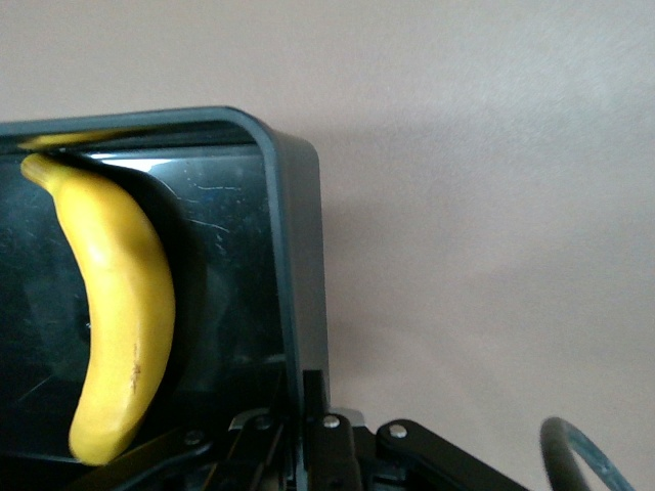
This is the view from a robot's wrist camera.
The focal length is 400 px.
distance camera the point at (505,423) Roughly 9.8 inches.
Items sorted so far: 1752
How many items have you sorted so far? I have sorted 1752 items so far.
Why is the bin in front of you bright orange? The bin isn't orange; it is dark grey or black.
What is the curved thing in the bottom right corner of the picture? A dark cable or tube
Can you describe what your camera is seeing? A yellow banana lies in a dark plastic bin on a plain pale surface, with black gripper parts at the bottom and a curved dark cable at the lower right.
